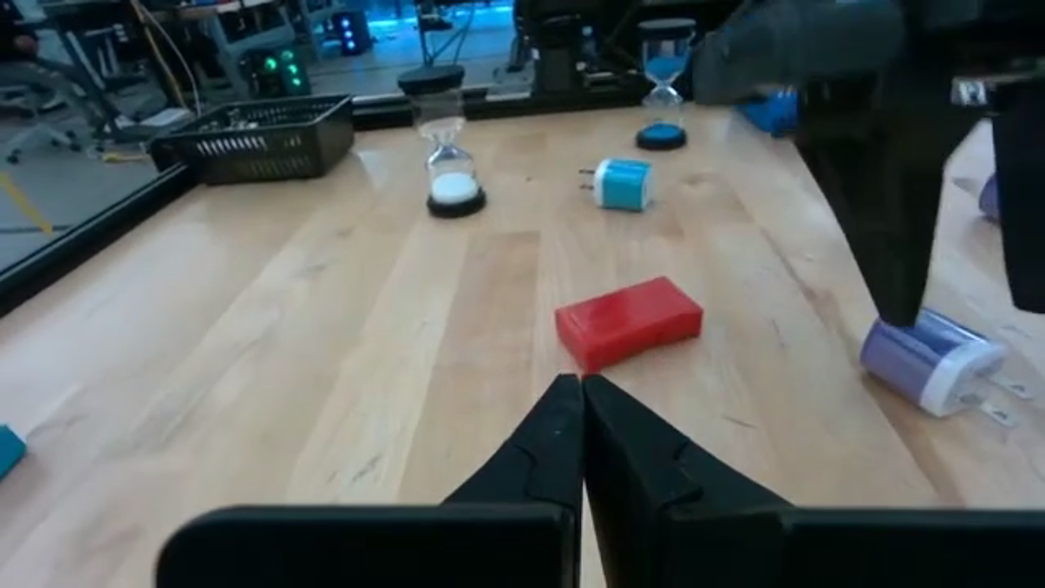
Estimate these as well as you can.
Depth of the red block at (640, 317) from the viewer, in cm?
About 24.4 centimetres from the camera.

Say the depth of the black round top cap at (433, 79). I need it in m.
About 0.344 metres.

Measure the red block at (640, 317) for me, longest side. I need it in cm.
Best guess, 6.4 centimetres.

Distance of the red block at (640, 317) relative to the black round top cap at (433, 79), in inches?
Around 8.4 inches.

